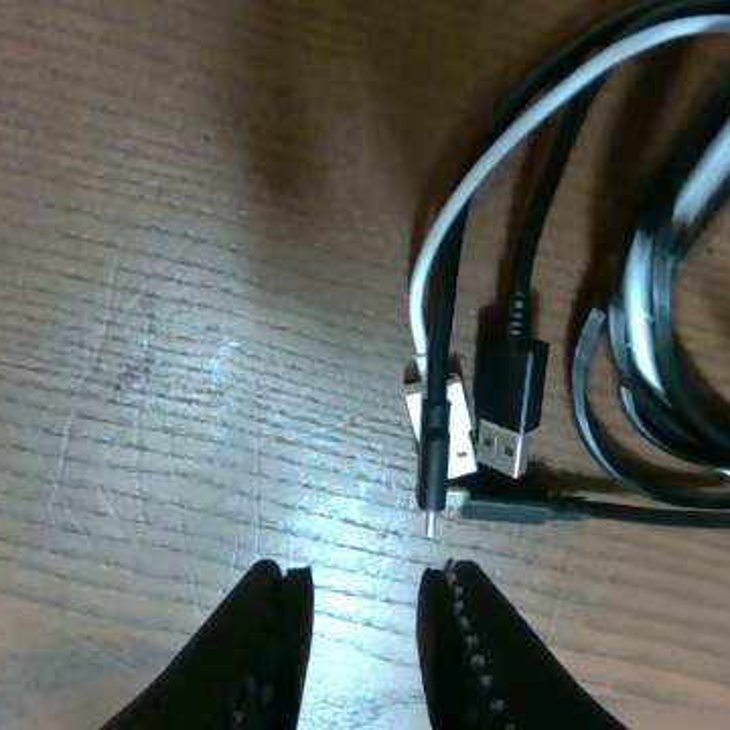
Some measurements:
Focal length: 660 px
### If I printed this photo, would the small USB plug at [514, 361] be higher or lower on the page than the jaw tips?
higher

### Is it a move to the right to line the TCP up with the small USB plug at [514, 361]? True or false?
true

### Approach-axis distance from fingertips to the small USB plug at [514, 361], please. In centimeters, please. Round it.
6 centimeters

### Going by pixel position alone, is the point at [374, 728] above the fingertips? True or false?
false

